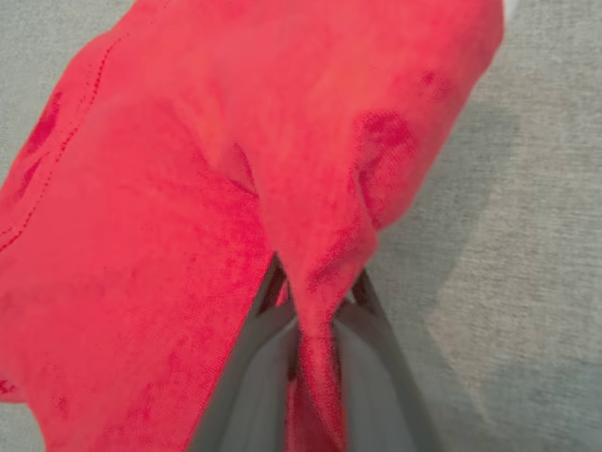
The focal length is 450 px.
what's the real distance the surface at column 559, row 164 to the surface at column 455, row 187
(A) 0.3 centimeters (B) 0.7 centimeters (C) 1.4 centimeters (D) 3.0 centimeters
D
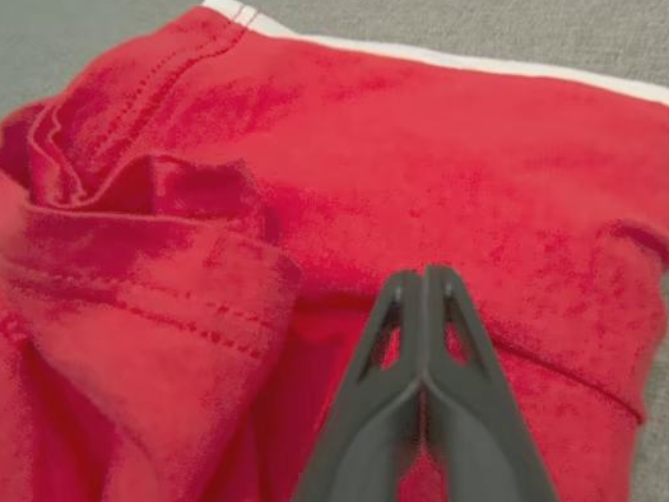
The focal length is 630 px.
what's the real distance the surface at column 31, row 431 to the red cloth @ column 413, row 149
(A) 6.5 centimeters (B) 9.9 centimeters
B
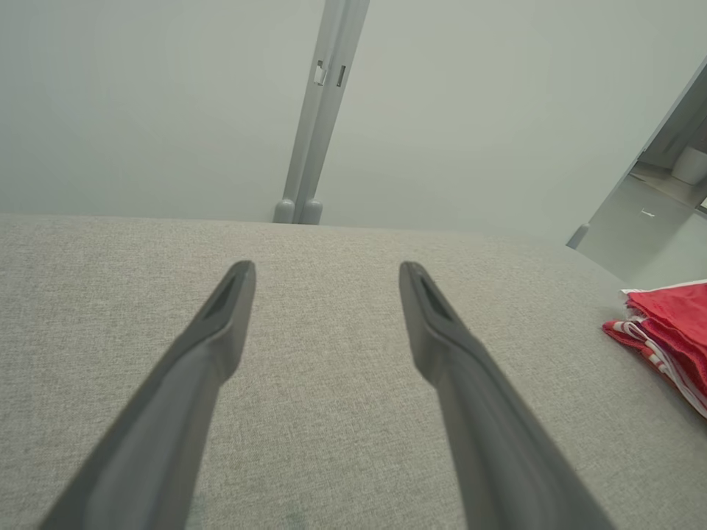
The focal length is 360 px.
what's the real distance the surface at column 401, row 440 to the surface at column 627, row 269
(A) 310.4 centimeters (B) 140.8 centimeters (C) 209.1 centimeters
C
